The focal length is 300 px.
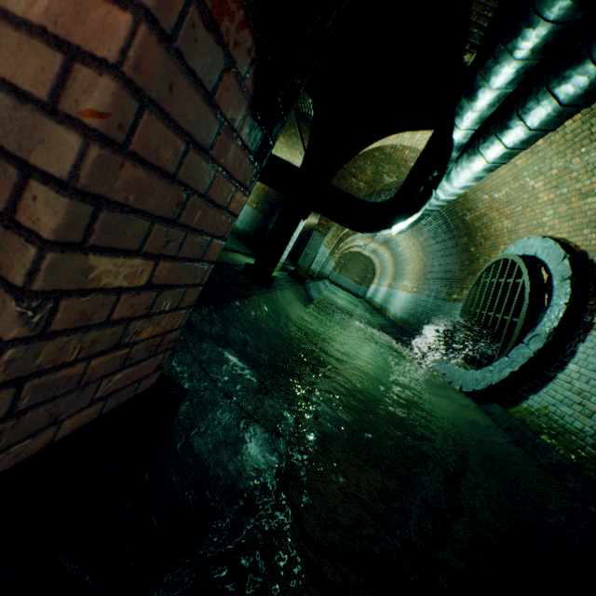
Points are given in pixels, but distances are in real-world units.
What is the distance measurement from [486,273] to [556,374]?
9.89 ft

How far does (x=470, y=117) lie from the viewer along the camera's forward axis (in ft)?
14.2

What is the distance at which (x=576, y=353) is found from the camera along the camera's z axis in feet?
13.9

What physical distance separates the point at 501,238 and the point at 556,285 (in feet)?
9.24

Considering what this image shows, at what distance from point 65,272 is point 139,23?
408 mm

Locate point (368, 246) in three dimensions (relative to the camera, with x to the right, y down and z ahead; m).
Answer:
(5.92, -4.35, 25.11)

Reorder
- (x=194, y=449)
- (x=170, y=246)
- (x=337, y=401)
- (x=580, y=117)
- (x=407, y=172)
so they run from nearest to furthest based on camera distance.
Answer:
(x=170, y=246), (x=194, y=449), (x=337, y=401), (x=580, y=117), (x=407, y=172)

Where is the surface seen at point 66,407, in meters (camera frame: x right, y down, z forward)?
(-0.57, 0.27, 0.74)

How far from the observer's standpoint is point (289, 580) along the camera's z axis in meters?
1.35

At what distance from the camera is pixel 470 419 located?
4.84 meters

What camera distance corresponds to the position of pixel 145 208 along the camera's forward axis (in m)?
0.63

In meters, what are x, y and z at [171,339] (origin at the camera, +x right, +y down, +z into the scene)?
(-0.47, 0.15, 1.11)

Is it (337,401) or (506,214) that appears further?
(506,214)

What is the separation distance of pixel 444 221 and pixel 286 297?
22.7 ft

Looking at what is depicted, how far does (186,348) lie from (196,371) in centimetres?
18

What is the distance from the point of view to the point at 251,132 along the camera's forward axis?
2.85 ft

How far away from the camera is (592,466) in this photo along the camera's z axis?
3.31 metres

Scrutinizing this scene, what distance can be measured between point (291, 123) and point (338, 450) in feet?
31.2

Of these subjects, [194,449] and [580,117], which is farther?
[580,117]

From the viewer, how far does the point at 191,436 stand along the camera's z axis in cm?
159

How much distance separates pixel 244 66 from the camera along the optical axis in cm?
69

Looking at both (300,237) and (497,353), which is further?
(300,237)

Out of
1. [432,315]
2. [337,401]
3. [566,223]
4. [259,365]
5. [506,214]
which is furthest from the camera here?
[432,315]
